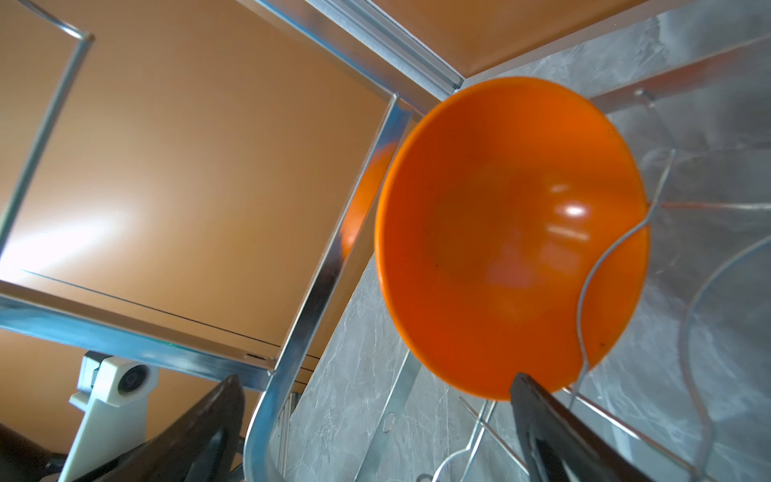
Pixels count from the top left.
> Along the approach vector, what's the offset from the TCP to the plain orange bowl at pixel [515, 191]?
0.05 metres.
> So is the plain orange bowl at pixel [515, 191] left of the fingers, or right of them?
Right.
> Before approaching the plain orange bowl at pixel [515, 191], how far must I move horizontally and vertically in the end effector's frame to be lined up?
Right by 0.06 metres, up by 0.05 metres.
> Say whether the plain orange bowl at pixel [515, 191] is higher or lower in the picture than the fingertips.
Higher.
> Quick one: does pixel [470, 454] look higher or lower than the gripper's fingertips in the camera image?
Lower.
